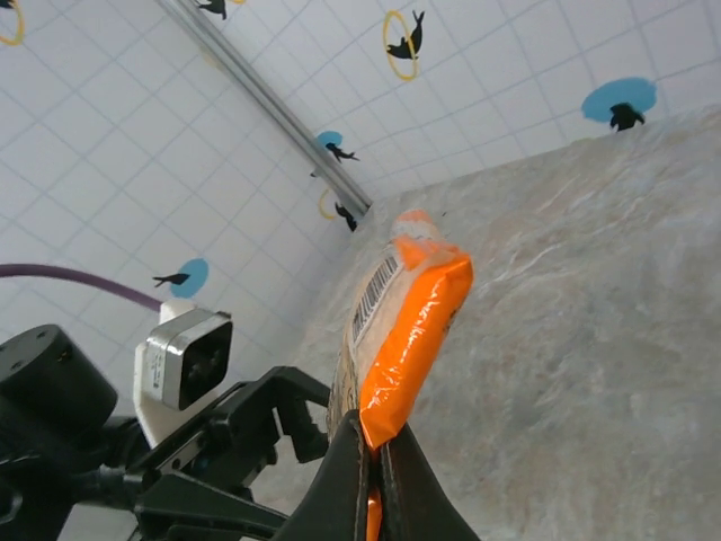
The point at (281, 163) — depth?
92.5 cm
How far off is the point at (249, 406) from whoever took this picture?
27.2 cm
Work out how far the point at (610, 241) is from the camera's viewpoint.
46.4 cm
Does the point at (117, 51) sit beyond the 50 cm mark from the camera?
yes
